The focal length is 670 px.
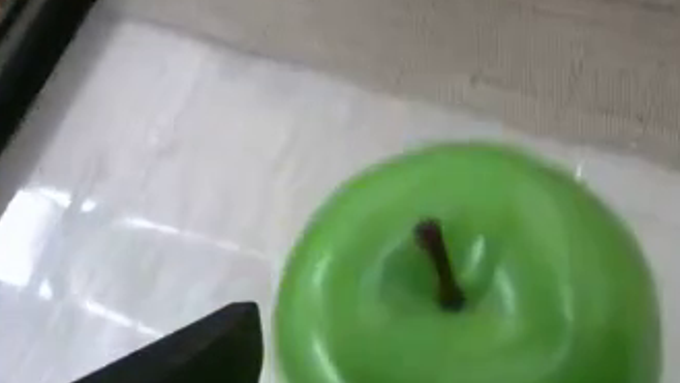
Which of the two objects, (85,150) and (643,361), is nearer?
(643,361)

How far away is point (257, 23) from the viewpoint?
24.4cm

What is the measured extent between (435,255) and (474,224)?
0.44 inches

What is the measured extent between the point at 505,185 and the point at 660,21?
0.114m

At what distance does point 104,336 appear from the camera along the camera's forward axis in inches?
8.23

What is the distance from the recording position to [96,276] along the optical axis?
0.219 meters

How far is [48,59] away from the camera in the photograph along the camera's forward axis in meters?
0.264

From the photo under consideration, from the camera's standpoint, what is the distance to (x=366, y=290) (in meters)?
0.114

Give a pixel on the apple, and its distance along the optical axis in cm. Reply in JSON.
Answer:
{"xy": [468, 328], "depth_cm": 10.8}

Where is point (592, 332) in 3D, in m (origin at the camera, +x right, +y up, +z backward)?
(0.043, -0.024, -0.108)

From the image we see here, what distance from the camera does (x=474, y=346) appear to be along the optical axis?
10.7 cm

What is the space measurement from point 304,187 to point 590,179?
86 mm

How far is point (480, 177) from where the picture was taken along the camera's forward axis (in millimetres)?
122

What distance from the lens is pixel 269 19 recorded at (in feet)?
0.796

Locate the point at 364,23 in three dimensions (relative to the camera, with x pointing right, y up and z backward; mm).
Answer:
(9, 57, -230)

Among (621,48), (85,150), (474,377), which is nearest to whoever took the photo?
(474,377)

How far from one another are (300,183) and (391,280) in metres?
0.101

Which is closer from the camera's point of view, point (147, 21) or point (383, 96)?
point (383, 96)
